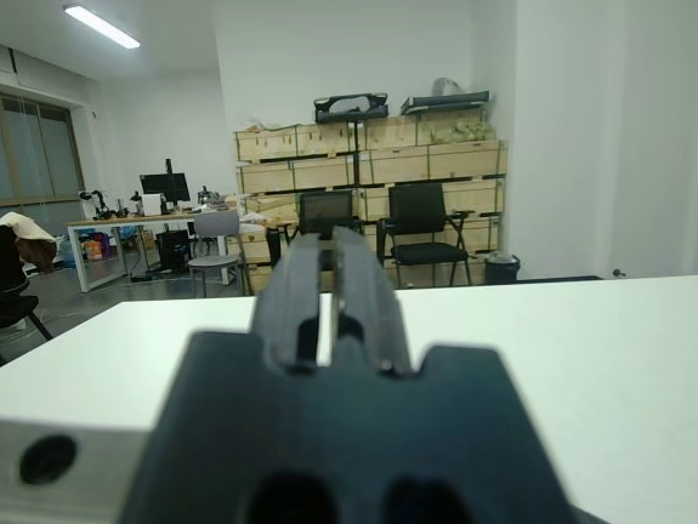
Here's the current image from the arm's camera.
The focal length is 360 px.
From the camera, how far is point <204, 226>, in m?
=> 2.366 metres
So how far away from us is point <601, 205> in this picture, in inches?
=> 91.6 inches
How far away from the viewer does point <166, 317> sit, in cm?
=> 57.2 centimetres
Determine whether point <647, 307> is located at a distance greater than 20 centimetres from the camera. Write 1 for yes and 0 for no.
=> 1
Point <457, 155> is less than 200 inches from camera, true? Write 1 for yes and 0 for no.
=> 1
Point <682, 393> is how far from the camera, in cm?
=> 32.2 centimetres
